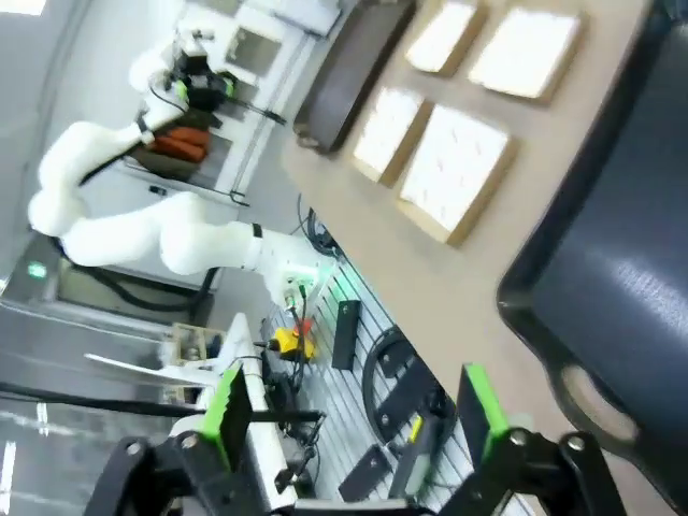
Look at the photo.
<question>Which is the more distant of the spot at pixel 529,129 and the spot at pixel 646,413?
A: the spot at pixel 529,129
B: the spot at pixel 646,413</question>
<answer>A</answer>
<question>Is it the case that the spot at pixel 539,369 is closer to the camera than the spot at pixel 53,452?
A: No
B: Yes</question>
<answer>B</answer>
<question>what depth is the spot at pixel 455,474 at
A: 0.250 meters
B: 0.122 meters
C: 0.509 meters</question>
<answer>C</answer>
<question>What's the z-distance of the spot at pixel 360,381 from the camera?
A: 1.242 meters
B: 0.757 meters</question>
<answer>B</answer>
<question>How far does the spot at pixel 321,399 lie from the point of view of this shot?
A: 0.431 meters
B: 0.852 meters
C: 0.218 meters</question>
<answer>B</answer>
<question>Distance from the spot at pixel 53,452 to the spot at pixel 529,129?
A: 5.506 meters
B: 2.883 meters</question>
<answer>B</answer>
